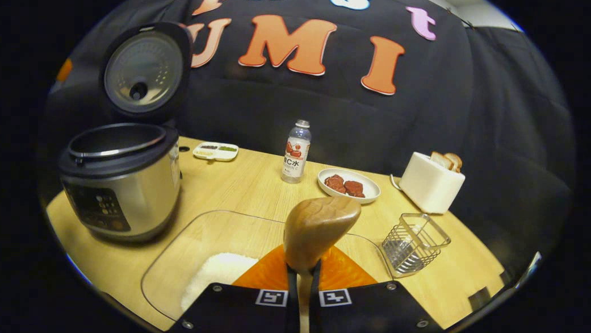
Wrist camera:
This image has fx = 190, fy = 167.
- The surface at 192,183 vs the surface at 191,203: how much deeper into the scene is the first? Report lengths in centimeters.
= 7.3
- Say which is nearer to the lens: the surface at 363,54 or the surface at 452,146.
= surface at 363,54
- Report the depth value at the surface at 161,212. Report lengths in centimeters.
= 20.0
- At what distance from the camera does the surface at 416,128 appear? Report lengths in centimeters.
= 65.6
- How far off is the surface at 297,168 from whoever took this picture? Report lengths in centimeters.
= 49.3
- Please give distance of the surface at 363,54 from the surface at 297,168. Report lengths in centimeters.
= 56.5
